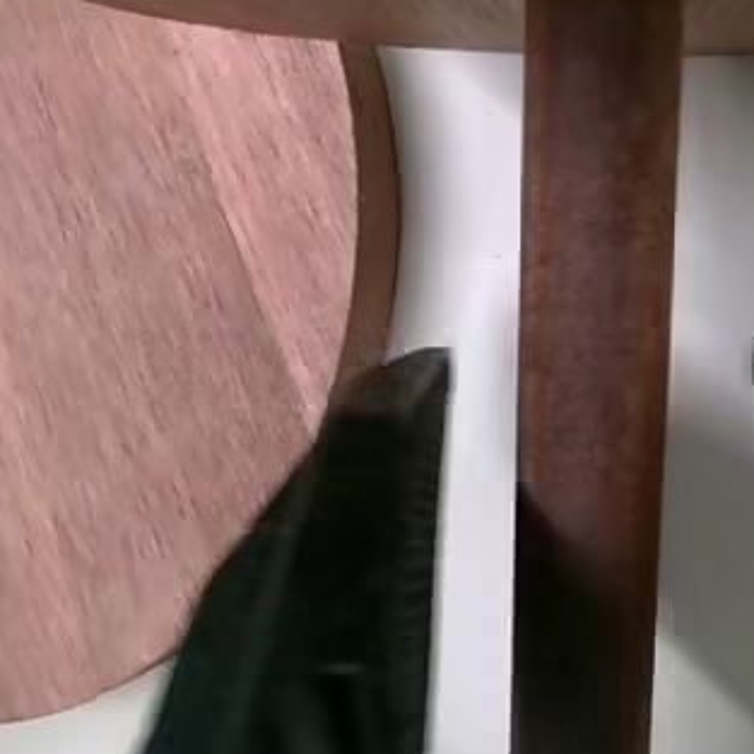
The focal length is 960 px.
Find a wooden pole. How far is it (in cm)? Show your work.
Location: (603, 34)
Edges: (518, 420), (662, 423)
Span in the image = √((662 - 518)² + (423 - 420)²) = 144 px
True span ≈ 1.3 cm
Distance from the camera = focal length × true span / span in the image = 960 × 1.3 / 144 = 8.7 cm
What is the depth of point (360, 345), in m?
0.14
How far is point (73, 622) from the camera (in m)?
0.15
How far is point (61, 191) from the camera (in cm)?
14.7
